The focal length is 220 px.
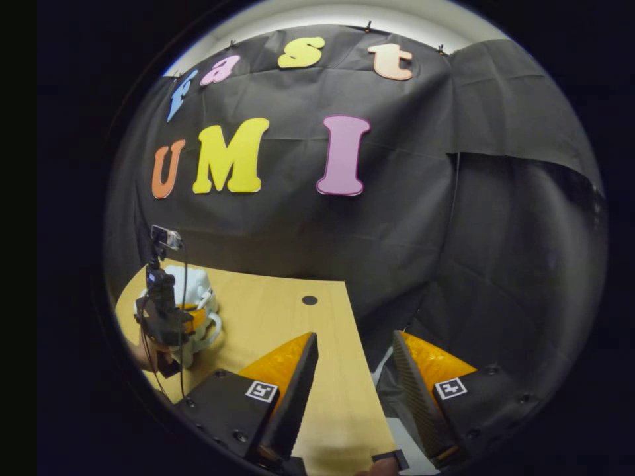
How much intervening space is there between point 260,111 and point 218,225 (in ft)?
1.73

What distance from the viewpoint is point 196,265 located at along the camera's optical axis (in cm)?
85.9

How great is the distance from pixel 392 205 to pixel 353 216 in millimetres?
154

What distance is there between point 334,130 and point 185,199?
2.153 feet

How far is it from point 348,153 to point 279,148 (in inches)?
9.66

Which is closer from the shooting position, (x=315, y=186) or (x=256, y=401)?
(x=256, y=401)

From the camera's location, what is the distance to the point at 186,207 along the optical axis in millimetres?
785

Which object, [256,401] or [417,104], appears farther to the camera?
[417,104]

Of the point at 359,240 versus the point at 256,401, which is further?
the point at 359,240

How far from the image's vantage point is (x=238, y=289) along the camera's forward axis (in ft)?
2.48

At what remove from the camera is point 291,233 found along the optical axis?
800 millimetres

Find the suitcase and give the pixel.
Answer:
(192,291)

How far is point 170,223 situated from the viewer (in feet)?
2.55

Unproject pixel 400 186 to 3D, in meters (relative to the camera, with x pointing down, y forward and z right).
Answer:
(-0.225, 0.740, 0.298)

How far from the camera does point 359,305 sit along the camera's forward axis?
2.917ft

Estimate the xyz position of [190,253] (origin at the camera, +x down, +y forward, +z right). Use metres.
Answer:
(0.060, 0.836, -0.565)

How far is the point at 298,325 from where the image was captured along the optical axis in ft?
1.99

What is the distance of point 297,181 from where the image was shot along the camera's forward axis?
738 millimetres
